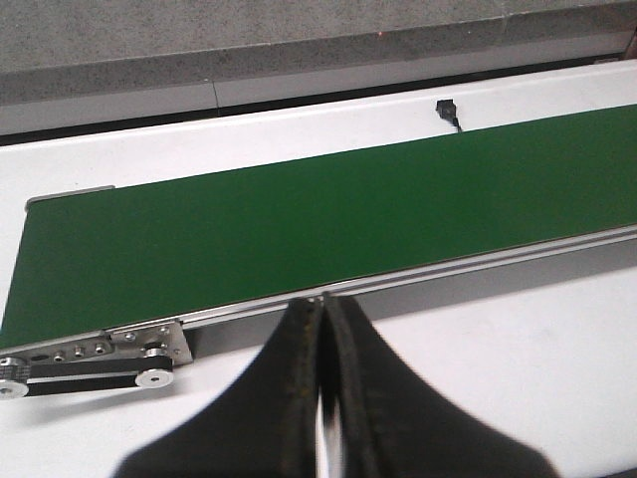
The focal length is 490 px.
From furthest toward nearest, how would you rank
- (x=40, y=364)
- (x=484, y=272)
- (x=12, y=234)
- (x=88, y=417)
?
(x=12, y=234) → (x=484, y=272) → (x=88, y=417) → (x=40, y=364)

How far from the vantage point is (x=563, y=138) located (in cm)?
48.3

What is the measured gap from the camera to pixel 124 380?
0.37 m

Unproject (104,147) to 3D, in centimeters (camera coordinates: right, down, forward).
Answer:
(-26.1, -8.4, 59.6)

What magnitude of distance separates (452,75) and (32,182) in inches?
21.30

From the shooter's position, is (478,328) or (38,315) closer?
(38,315)

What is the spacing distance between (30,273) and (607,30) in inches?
28.86

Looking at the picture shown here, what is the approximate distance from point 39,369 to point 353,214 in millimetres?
263

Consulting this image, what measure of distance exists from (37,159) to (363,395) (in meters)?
0.62

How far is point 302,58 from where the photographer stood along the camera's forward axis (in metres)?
0.59

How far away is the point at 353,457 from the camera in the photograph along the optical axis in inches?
2.66

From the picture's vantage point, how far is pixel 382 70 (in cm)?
63.6

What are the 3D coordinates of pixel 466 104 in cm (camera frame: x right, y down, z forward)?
(19.4, -14.9, 64.6)

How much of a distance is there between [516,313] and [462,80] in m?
0.36

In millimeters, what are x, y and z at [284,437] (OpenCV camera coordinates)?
(-4, 28, 62)

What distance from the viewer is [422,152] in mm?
477

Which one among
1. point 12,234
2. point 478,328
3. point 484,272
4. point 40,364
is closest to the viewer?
point 40,364

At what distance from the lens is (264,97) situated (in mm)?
637

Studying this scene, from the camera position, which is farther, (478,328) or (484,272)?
(484,272)

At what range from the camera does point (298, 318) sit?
0.11 m

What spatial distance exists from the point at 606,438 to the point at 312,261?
0.846ft

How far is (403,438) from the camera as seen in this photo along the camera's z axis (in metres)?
0.06

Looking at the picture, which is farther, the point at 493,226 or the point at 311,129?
the point at 311,129
